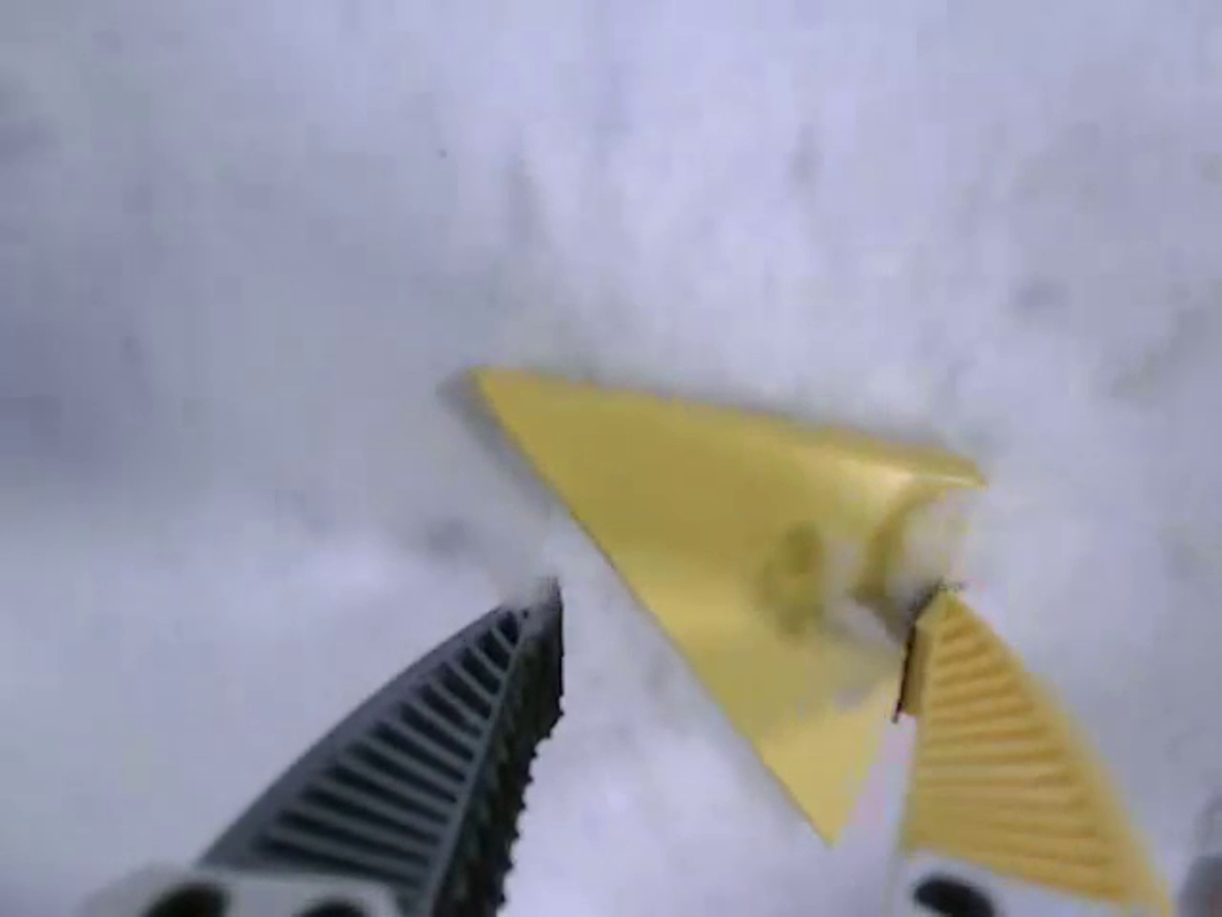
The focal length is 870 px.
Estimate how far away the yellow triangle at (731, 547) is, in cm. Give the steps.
Actual span: about 4.1 cm
Edges: (650, 610), (871, 440)
Apparent span = sqrt((871 - 650)^2 + (610 - 440)^2) = 279 px
Distance from the camera = focal length * actual span / apparent span = 870 * 4.1 / 279 = 12.8 cm
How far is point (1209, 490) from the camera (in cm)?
12.7
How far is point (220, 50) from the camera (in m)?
0.10
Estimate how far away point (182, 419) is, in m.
0.12
